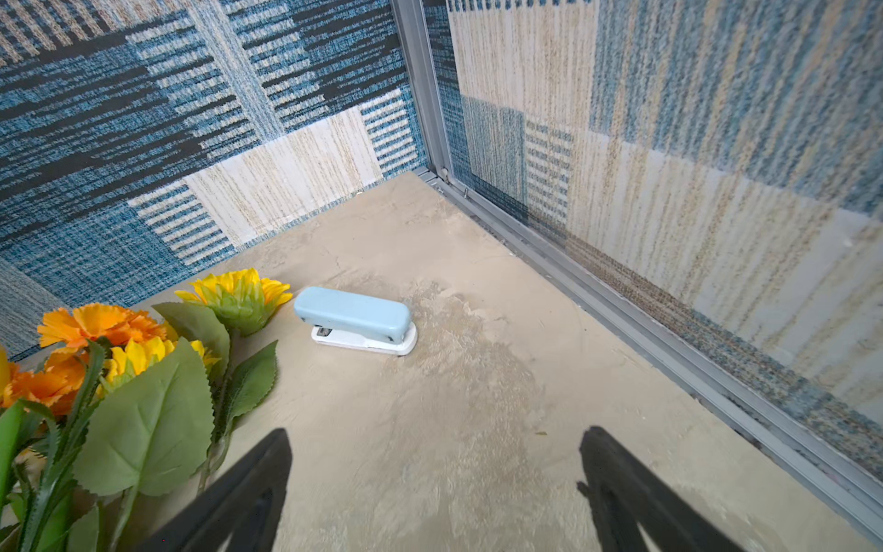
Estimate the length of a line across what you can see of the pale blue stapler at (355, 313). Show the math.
True span ≈ 5.0 cm
Opposite edges: (350, 348), (359, 294)
Span in pixels = sqrt((359 - 350)^2 + (348 - 294)^2) = 55 px
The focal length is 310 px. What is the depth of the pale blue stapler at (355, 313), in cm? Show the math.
Distance from the camera = focal length * true span / span in pixels = 310 * 5.0 / 55 = 28.2 cm
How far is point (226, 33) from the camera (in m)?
0.367
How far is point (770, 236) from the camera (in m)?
0.186
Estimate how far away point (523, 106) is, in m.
0.323
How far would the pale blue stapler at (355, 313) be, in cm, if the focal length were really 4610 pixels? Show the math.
Distance from the camera = focal length * true span / span in pixels = 4610 * 5.0 / 55 = 419.1 cm
